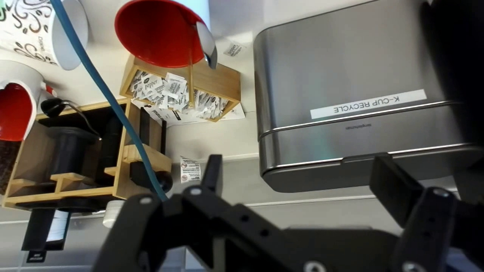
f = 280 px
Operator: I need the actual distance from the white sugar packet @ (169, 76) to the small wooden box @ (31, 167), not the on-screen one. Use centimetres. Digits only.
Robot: 39.0
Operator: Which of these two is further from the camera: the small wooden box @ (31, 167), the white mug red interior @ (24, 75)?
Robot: small wooden box
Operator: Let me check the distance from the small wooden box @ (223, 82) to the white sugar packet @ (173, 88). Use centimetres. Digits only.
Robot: 8.6
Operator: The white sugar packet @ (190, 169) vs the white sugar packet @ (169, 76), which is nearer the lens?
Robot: white sugar packet @ (169, 76)
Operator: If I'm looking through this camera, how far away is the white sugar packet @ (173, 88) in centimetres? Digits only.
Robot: 41.5
